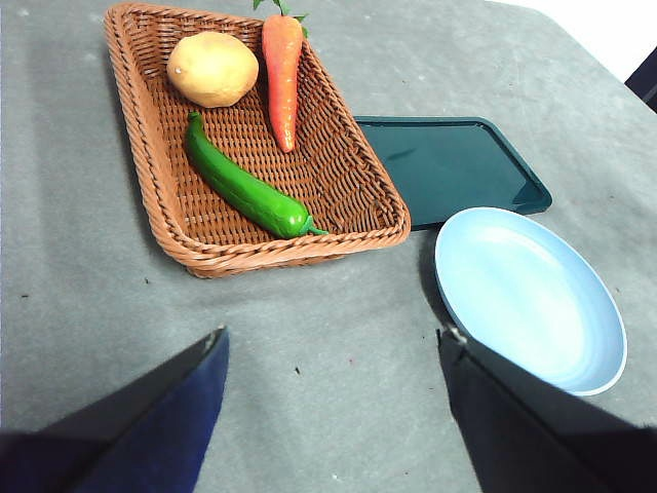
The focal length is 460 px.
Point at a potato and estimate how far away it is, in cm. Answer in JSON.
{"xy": [211, 70], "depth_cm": 40.4}
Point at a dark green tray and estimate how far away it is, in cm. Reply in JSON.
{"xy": [451, 164], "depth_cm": 54.4}
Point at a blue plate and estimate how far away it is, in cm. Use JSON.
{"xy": [529, 298], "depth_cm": 45.3}
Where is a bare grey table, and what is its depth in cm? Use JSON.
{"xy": [309, 339], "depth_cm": 34.4}
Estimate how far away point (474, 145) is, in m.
0.590
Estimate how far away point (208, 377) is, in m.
0.111
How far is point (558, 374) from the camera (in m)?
0.403
